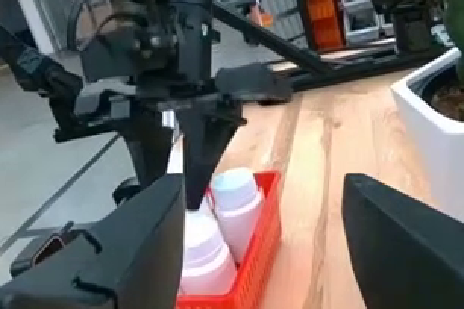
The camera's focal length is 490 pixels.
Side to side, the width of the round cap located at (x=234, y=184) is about 3.2 centimetres.
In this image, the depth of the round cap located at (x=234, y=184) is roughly 37.1 centimetres.
